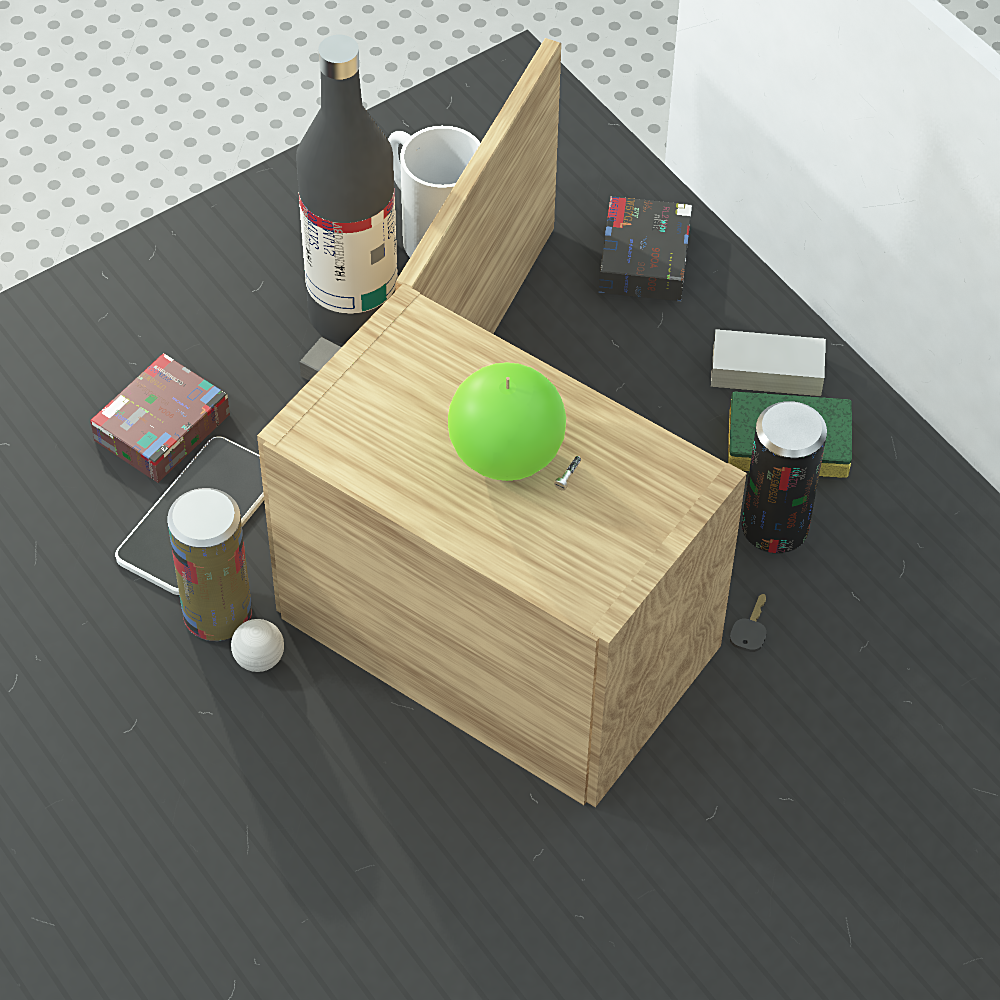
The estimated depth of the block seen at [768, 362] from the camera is 2.10 m.
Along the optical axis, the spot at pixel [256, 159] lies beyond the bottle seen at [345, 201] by 1.51 m.
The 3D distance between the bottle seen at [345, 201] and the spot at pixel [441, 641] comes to 0.38 m.
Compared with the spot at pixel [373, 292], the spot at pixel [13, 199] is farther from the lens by 1.37 m.
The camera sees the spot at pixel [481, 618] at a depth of 1.78 m.
